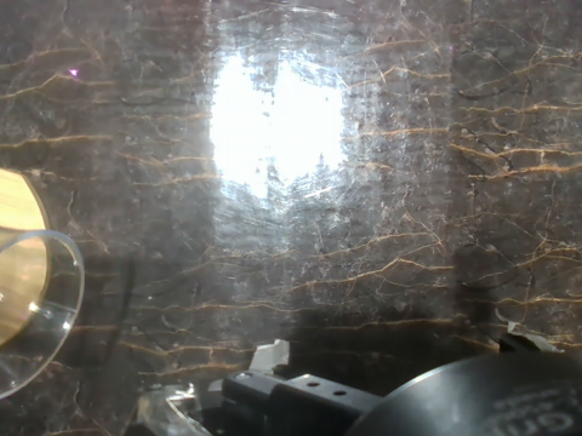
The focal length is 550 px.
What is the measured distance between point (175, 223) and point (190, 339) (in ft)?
0.300

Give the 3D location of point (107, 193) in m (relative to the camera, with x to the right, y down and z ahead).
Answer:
(-0.142, -0.019, 0.426)

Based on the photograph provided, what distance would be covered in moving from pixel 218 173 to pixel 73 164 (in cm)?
11.2

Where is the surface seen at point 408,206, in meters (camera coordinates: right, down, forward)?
(0.090, -0.009, 0.422)

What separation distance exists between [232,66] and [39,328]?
251 millimetres

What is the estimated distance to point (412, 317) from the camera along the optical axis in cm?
42.4

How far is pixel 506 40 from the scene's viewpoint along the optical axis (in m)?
0.419

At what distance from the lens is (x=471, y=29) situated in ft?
1.375

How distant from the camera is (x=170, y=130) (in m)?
0.424

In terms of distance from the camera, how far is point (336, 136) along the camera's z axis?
16.62 inches

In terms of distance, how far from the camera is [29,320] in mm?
425

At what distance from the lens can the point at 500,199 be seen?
1.380 feet

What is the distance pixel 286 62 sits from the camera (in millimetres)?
422

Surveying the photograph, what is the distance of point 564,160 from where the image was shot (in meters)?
0.420

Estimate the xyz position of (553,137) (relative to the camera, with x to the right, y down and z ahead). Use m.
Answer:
(0.200, -0.062, 0.419)

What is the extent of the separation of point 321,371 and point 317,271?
7.8 centimetres

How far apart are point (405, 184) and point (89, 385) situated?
0.955 feet

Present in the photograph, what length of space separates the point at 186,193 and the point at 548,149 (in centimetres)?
28.0
